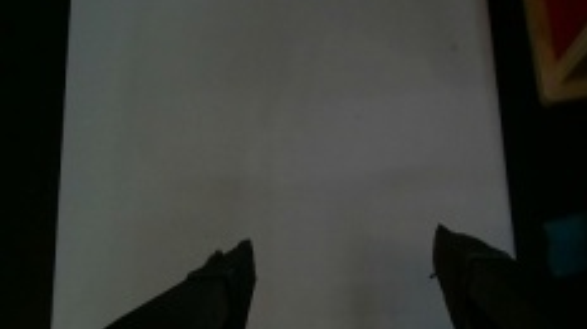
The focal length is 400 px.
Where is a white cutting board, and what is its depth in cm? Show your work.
Location: (320, 94)
Endpoints: (61, 210), (507, 210)
Span in the image = 507 - 61 = 446 px
Actual span ≈ 25.2 cm
Depth = focal length × actual span / span in the image = 400 × 25.2 / 446 = 22.6 cm
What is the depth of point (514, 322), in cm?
9.5
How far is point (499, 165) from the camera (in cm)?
21.5
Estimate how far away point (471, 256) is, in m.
0.117
